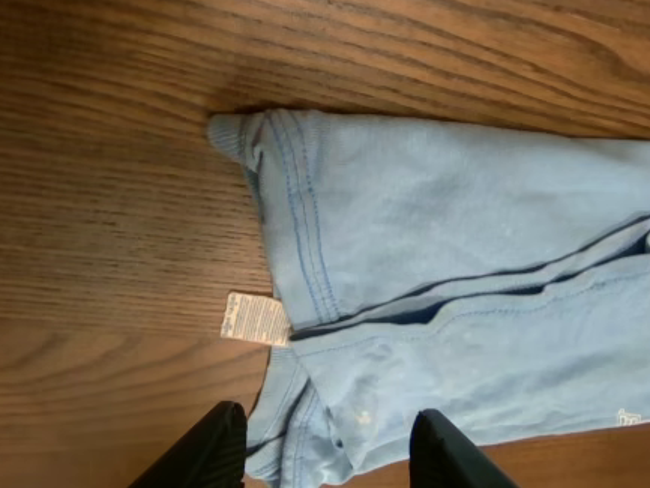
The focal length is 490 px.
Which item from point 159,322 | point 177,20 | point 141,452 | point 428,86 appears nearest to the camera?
point 177,20

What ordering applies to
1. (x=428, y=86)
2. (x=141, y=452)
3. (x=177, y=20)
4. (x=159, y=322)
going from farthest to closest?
(x=141, y=452)
(x=159, y=322)
(x=428, y=86)
(x=177, y=20)

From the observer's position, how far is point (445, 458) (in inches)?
2.74

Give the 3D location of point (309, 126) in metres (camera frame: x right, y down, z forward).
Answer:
(-0.005, -0.039, 0.165)

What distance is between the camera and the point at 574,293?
225mm

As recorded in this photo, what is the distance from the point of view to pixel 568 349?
0.811 ft

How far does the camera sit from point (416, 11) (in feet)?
0.547

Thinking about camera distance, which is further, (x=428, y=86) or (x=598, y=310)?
(x=598, y=310)

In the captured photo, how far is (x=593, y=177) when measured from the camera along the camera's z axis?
20.5cm

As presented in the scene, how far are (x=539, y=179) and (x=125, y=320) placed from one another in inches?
7.28

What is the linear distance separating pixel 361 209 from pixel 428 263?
4.2 cm

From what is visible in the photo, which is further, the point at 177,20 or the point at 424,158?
the point at 424,158

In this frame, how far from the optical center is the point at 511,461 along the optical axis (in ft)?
1.078

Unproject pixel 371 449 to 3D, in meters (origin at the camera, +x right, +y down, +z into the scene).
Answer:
(0.025, 0.111, 0.260)

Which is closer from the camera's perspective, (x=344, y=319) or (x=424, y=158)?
(x=424, y=158)

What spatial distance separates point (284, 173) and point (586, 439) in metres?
0.300

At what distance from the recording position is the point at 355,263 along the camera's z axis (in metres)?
0.204

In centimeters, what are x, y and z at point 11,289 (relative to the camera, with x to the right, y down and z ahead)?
(-12.4, 1.8, 19.3)

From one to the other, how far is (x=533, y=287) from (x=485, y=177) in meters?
0.062

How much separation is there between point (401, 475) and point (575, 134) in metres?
0.231

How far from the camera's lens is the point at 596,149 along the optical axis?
0.204m

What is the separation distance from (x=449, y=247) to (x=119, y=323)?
0.146 metres

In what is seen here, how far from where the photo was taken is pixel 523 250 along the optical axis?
21.1 centimetres
